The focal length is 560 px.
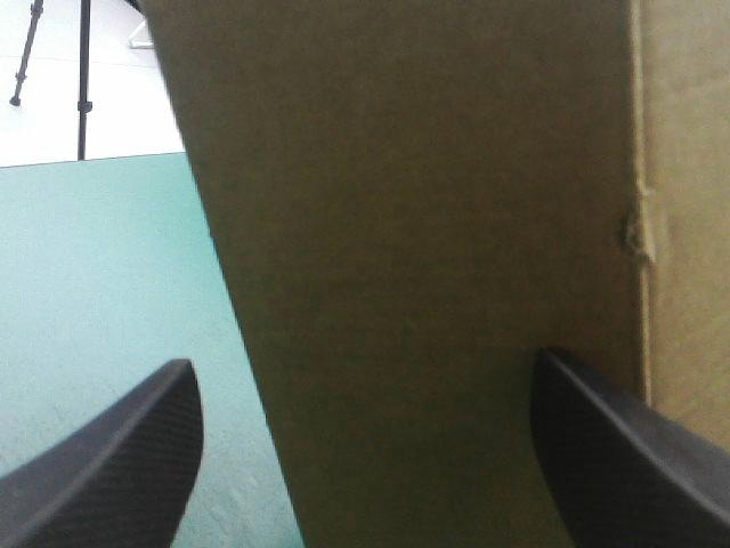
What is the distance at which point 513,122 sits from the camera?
105 millimetres

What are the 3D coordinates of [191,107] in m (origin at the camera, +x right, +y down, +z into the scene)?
(-0.036, -0.029, 0.120)

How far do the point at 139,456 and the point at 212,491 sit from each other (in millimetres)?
400

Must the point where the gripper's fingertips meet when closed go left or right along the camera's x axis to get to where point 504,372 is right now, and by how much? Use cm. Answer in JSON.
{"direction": "right", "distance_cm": 3.0}

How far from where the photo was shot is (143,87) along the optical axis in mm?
2912

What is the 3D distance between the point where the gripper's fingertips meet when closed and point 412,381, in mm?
16

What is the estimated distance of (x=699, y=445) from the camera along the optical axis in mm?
79

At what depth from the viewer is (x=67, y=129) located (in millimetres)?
2285

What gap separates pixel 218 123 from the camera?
0.12 meters

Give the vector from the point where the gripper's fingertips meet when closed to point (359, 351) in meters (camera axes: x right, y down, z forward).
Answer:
(-0.002, -0.007, 0.012)

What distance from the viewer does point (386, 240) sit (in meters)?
0.12

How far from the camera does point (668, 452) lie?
77mm

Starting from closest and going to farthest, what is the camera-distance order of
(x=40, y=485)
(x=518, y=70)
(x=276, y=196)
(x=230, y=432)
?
(x=40, y=485) → (x=518, y=70) → (x=276, y=196) → (x=230, y=432)

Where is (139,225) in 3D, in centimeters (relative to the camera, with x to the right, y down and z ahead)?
(-25.9, -2.4, 66.4)

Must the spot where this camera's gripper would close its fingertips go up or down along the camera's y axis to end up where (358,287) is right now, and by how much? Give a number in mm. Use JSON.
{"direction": "up", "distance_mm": 22}

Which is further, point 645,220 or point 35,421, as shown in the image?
point 35,421

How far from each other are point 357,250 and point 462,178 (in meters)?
0.03

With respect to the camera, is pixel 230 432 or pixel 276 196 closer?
pixel 276 196

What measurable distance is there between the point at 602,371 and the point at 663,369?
14 millimetres

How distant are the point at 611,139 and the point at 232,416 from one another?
47.7cm

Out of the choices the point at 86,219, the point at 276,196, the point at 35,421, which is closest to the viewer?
the point at 276,196

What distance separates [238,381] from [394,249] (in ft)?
1.54

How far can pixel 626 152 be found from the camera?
10.1 cm

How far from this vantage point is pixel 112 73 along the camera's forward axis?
9.374ft

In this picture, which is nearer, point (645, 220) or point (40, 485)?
point (40, 485)

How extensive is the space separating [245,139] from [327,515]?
0.360ft

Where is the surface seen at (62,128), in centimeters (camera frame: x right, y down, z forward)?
(-119.0, -47.0, 227.3)
